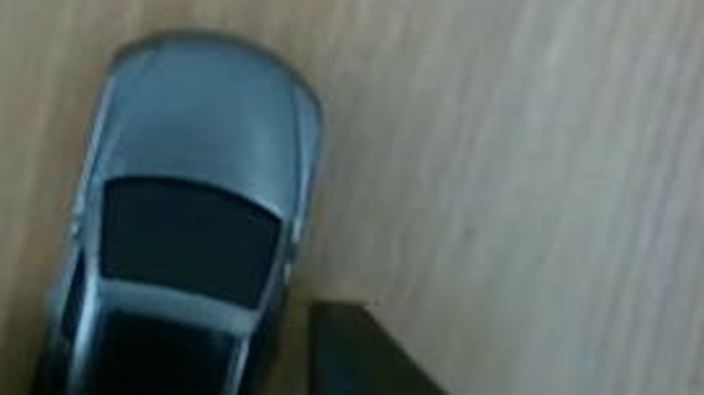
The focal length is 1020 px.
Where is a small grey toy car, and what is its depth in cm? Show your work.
Pixel: (174, 294)
Edges: (51, 301), (269, 357)
Apparent size = sqrt((269 - 51)^2 + (357 - 301)^2) = 225 px
Real size ≈ 2.4 cm
Distance = focal length * real size / apparent size = 1020 * 2.4 / 225 = 10.9 cm
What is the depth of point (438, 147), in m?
0.13
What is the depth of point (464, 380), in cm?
13.0
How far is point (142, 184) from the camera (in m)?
0.11
